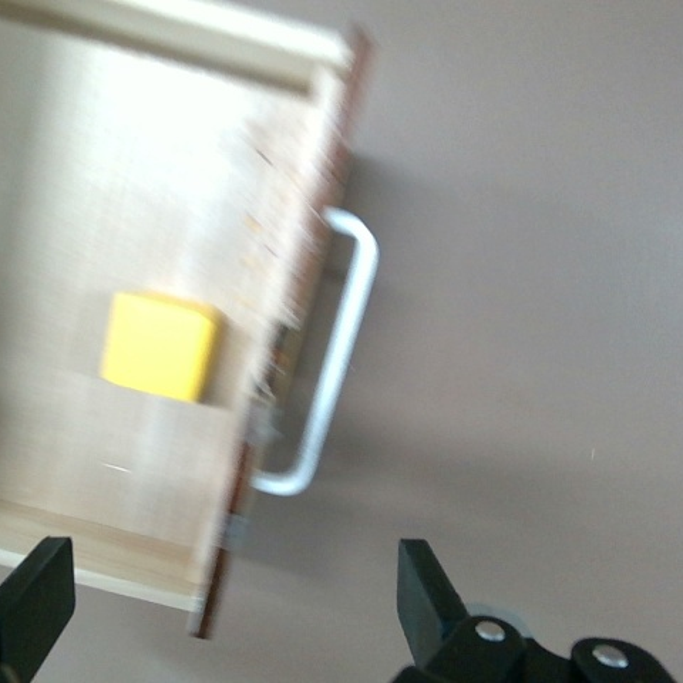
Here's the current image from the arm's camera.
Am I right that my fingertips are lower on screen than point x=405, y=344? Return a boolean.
true
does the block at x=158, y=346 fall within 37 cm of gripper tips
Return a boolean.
true
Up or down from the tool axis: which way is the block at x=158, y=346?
up
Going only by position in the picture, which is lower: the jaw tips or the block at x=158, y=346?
the jaw tips
